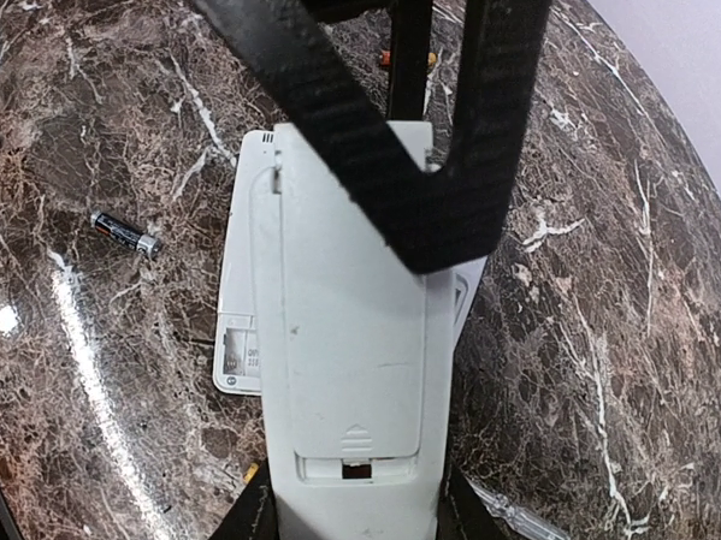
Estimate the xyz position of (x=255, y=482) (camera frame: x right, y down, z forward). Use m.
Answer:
(-0.022, 0.046, 0.079)

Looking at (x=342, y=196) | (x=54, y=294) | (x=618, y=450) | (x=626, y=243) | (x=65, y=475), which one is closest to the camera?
(x=342, y=196)

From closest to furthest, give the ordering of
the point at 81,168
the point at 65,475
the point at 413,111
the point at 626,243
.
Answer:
the point at 413,111
the point at 65,475
the point at 81,168
the point at 626,243

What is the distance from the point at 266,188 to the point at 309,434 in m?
0.05

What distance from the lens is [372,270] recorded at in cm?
7.1

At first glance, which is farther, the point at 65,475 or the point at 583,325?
the point at 583,325

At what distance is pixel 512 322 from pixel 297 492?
0.19 metres

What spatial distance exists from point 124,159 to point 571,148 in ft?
1.06

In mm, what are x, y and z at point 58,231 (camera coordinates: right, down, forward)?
(-164, -21, 182)

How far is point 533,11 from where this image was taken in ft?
0.15

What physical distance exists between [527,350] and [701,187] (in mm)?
349

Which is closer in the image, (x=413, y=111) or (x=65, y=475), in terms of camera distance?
(x=413, y=111)

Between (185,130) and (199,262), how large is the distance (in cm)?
8.3

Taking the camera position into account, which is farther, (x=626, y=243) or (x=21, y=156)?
(x=626, y=243)

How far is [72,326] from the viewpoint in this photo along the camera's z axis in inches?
6.78

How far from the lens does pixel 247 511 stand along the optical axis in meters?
0.07

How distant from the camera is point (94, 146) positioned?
7.90 inches

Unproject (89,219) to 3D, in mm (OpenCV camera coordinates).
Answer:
(-147, -27, 189)

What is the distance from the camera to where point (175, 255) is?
7.76 inches

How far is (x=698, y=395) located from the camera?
26.8cm

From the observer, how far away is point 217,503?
0.17 m

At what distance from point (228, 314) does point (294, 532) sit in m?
0.12

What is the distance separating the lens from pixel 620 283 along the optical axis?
27.2cm
